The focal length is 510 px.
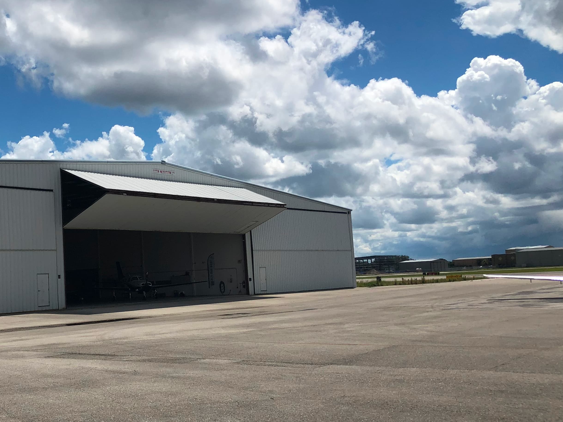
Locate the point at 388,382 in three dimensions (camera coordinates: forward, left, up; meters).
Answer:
(6.55, -1.38, -2.20)

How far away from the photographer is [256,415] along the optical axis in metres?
5.16

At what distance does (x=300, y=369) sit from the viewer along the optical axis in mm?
7755

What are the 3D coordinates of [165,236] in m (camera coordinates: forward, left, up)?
(48.71, 10.99, -2.47)

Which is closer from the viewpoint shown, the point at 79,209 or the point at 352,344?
the point at 352,344

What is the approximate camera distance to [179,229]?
37.2m

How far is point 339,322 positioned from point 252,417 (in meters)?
10.1

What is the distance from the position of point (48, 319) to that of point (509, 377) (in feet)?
69.7

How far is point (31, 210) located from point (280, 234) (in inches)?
805

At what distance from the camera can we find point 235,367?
8125 millimetres

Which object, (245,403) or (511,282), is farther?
(511,282)

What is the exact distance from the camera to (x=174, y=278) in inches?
1863

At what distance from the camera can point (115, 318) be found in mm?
22105

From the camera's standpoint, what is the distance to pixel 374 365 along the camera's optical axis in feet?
25.5

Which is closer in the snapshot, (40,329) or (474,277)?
(40,329)

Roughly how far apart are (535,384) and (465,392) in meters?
0.97

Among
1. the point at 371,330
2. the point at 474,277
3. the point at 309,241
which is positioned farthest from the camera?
the point at 474,277

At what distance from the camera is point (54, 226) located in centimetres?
3020

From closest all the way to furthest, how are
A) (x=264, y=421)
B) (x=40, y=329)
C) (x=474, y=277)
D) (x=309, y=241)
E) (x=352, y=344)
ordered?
(x=264, y=421) → (x=352, y=344) → (x=40, y=329) → (x=309, y=241) → (x=474, y=277)

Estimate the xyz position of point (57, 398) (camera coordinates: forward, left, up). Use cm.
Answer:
(626, 273, -229)

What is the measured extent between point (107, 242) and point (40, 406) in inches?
1859

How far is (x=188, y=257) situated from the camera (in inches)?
1869

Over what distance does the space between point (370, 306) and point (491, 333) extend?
10518 mm
